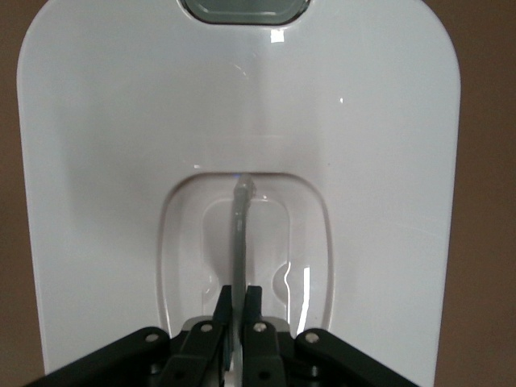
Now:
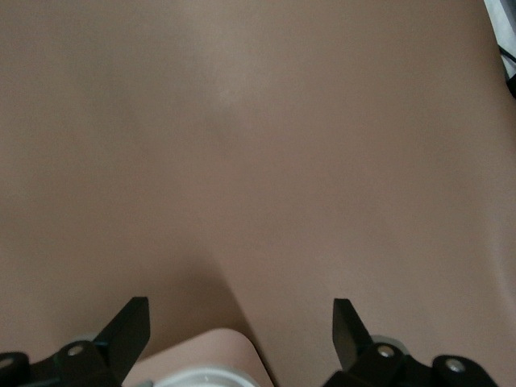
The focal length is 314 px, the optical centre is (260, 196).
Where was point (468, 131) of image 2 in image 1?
out of view
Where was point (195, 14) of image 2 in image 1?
out of view
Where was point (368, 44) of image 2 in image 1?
out of view
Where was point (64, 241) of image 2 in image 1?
out of view
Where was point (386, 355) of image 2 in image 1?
on the gripper
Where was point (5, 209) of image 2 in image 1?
out of view
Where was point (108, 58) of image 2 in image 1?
out of view
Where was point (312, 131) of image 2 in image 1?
out of view
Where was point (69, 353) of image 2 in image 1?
on the gripper
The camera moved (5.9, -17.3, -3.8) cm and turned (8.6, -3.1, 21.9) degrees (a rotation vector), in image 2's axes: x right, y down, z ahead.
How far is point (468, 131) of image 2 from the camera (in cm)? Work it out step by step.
In image 1: out of view, so can't triangulate
Depth by eye ≈ 40.8 cm
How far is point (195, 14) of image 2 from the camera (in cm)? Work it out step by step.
In image 1: out of view, so can't triangulate
Depth by eye ≈ 40.1 cm
